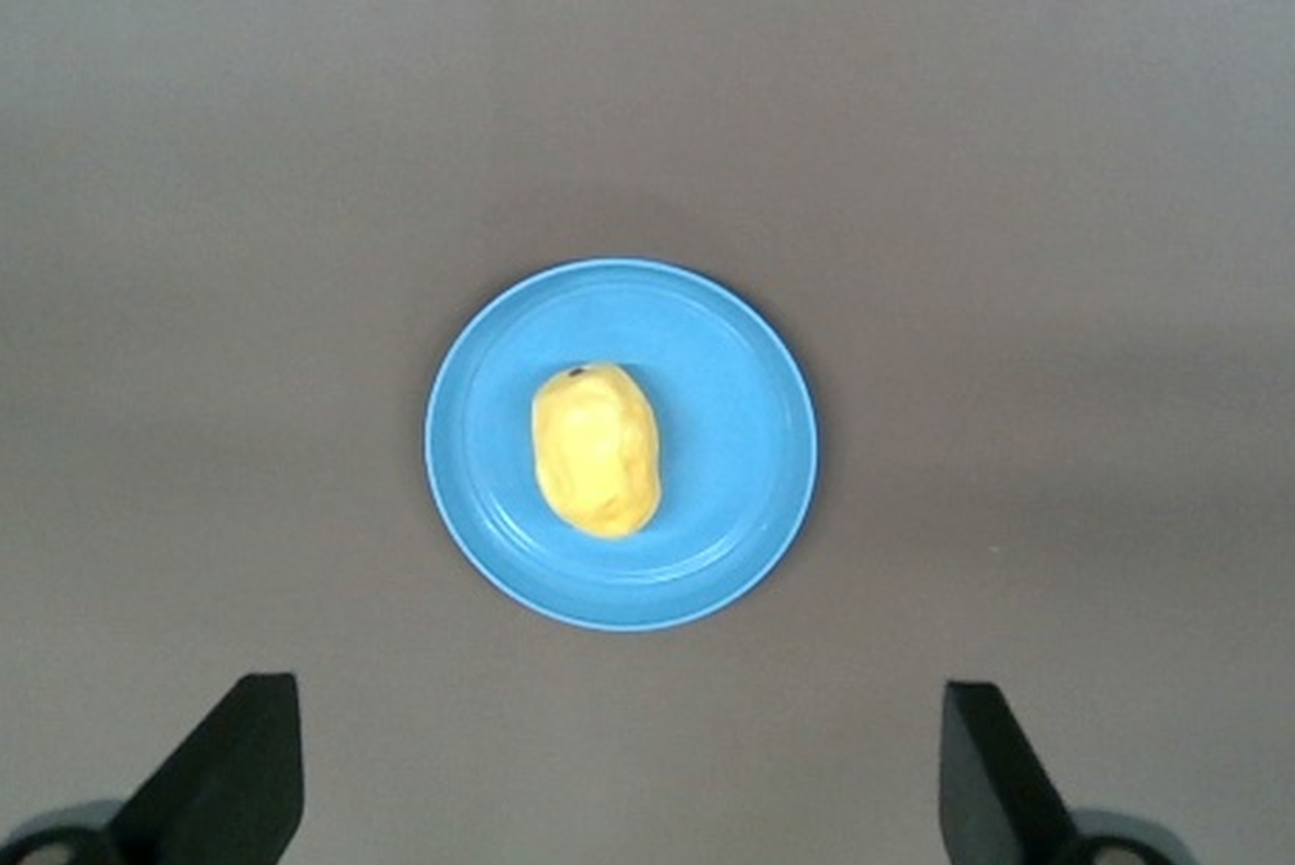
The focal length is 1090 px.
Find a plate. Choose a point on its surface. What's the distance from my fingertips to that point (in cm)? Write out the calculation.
Where the fingertips would meet: pixel (630, 705), depth ≈ 16.4 cm
Plate: pixel (716, 373), depth ≈ 56.0 cm
Ahead = object depth - fingertip depth = 56.0 - 16.4 = 39.6 cm
Right of the fingertips ≈ 1.8 cm
Down from the fingertips ≈ -2.7 cm
Total distance = √(ahead² + right² + down²) = √(39.6² + 1.8² + (-2.7)²) = 39.7 cm
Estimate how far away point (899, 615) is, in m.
0.595
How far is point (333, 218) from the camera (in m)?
0.553
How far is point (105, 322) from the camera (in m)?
0.568
